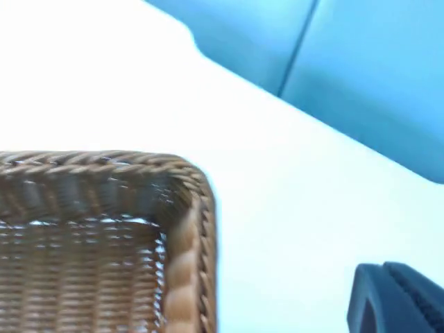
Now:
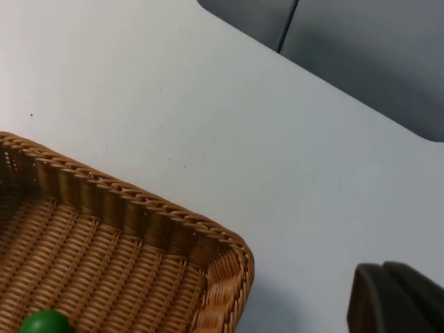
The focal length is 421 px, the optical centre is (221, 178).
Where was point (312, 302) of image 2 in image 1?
out of view
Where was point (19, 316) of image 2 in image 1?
out of view
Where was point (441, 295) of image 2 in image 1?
on the gripper
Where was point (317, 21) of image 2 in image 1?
[317, 67]
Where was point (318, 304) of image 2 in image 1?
out of view
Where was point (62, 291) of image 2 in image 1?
out of view
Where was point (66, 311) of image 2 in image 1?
out of view
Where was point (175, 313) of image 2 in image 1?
out of view
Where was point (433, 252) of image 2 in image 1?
out of view
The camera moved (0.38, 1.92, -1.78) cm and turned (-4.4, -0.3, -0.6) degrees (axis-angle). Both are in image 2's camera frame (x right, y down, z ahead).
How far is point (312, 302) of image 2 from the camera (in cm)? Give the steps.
Match in image 1: out of view, so can't triangulate
Depth by eye ≈ 45.1 cm
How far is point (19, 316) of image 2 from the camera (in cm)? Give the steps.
Match in image 1: out of view, so can't triangulate
Depth by eye ≈ 39.9 cm
